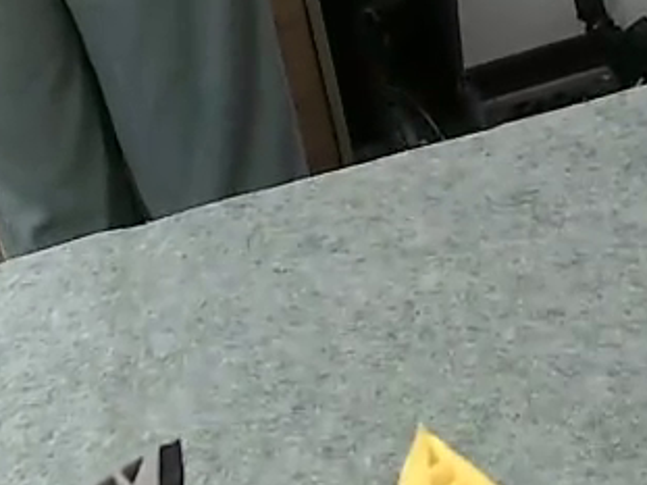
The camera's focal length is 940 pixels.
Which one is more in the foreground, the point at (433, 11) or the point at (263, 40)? The point at (263, 40) is nearer the lens.
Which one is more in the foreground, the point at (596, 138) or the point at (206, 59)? The point at (596, 138) is nearer the lens.
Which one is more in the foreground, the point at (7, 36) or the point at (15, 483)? The point at (15, 483) is nearer the lens.
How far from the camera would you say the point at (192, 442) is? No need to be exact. It's 16 inches away.
